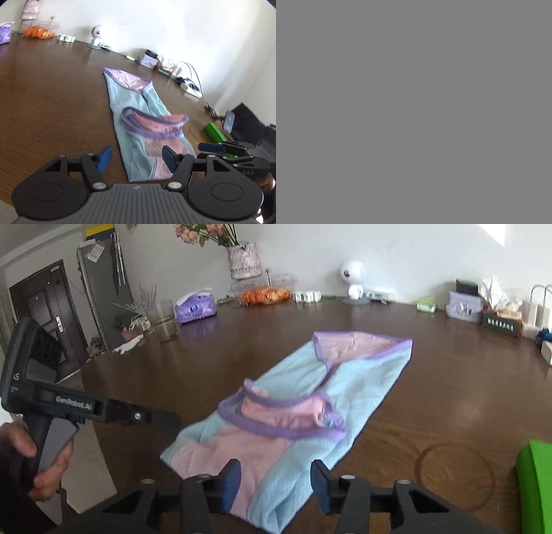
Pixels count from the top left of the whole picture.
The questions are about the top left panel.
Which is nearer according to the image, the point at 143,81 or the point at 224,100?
the point at 143,81

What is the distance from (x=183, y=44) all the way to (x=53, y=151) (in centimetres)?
88.7

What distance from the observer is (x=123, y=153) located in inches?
7.51

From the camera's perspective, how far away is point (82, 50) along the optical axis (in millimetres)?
492

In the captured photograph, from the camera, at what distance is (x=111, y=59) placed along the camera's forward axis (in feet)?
1.787

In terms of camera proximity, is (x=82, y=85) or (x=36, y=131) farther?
(x=82, y=85)

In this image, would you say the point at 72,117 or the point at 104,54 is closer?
the point at 72,117

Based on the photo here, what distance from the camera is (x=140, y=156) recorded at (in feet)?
0.632

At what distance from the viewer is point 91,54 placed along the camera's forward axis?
489 millimetres

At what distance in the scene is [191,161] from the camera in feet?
0.291

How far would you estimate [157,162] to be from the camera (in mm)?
195

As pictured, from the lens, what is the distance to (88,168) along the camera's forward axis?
0.075 metres

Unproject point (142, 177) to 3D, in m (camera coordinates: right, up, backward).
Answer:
(0.007, -0.086, -0.169)

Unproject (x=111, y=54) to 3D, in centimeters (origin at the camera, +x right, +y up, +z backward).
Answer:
(-13.9, 32.7, -61.6)

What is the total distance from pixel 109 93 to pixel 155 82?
304mm

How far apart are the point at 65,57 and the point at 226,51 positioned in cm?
107.9

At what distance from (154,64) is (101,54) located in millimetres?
329
